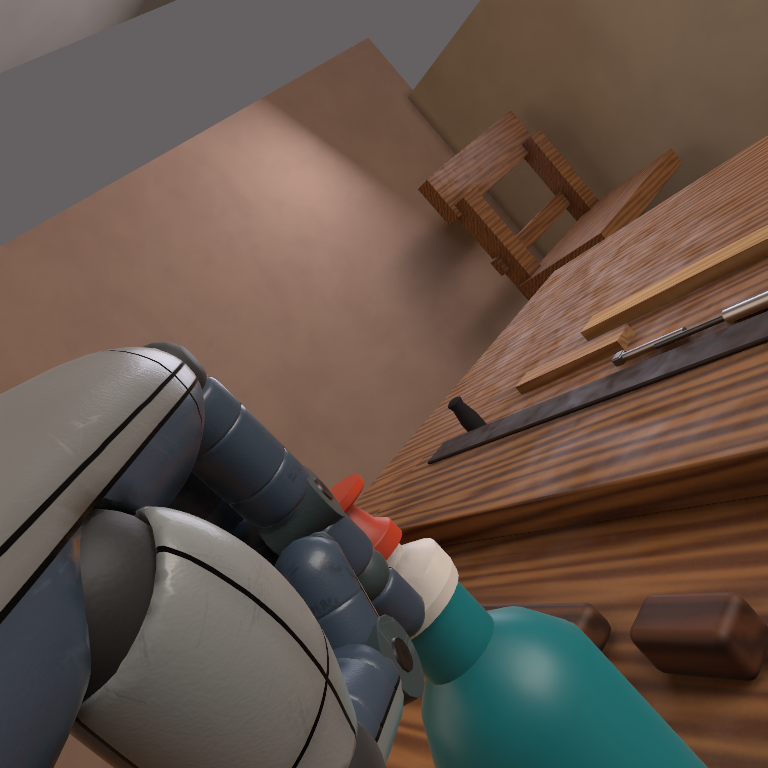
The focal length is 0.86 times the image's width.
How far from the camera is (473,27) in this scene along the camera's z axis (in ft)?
8.085

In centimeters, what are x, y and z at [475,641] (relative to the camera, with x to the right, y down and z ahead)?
(2.6, 7.2, 18.5)

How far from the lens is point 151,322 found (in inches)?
80.46

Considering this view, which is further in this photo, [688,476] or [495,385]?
[495,385]

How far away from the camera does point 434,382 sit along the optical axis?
2.469 metres

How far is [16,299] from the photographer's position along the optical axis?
1.884 metres

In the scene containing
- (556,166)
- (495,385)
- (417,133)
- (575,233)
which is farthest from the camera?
(417,133)

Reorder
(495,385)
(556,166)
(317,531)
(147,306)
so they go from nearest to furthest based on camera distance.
(317,531) → (495,385) → (147,306) → (556,166)

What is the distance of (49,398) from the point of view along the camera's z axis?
91 mm

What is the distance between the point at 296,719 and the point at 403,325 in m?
2.412

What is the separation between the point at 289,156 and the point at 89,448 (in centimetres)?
254.7

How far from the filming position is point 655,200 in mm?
2463

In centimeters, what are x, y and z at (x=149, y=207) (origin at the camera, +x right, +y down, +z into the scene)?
(-75.8, -57.1, 215.0)

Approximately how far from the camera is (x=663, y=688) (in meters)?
0.283

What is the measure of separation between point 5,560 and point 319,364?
2.214 meters

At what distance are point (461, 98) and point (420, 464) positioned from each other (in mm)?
2312

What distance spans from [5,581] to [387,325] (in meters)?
2.396

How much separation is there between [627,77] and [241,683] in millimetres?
2563

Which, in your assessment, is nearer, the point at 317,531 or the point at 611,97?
the point at 317,531

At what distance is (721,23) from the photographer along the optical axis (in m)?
1.991

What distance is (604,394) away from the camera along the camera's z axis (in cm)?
50.5

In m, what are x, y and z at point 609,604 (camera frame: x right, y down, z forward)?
(0.120, 0.118, 0.354)
